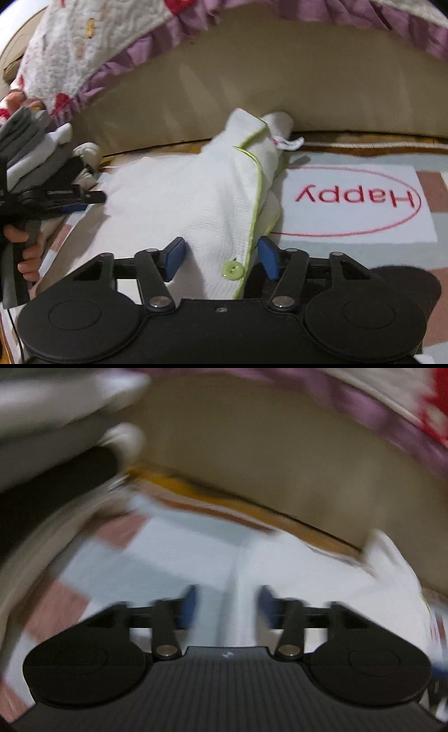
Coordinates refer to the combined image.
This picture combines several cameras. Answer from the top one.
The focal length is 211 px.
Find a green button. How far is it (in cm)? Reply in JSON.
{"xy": [234, 271], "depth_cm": 12.5}
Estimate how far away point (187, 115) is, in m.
0.32
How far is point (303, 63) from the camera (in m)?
0.20
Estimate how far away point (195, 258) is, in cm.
13.6
